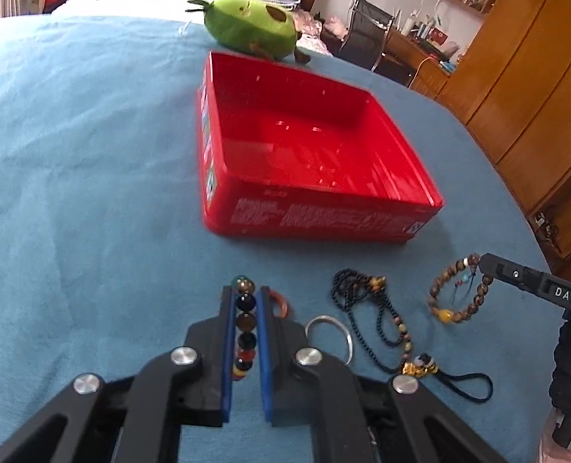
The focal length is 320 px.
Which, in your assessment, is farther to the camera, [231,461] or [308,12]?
[308,12]

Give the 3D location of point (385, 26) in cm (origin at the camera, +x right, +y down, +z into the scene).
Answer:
(75.4, -141.8, 178.6)

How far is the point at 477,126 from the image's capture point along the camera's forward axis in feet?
5.669

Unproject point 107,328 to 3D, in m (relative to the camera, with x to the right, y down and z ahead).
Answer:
(-0.120, 0.069, 0.184)

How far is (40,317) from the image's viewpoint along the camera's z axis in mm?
164

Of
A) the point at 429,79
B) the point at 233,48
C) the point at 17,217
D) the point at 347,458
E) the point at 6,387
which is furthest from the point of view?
the point at 429,79

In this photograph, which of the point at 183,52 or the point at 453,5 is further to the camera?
the point at 453,5

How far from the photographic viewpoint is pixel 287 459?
181mm

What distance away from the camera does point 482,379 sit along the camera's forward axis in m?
0.292

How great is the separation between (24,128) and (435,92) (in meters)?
2.487

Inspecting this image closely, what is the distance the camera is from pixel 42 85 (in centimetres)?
28.8

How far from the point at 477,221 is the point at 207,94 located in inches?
19.10

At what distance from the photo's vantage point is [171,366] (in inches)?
2.62

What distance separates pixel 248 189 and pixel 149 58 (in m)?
0.346

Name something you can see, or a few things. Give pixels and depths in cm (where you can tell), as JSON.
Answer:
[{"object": "empty red tin box", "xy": [310, 152], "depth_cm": 39.6}, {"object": "multicoloured bead bracelet", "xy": [245, 335]}, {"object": "silver bangle", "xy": [331, 335]}, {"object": "green avocado plush", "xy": [252, 27], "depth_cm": 47.5}, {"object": "black bead necklace", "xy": [377, 320]}]

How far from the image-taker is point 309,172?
0.369 meters

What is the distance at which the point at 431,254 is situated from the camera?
1.232 feet

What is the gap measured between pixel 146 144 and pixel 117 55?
23.4 centimetres
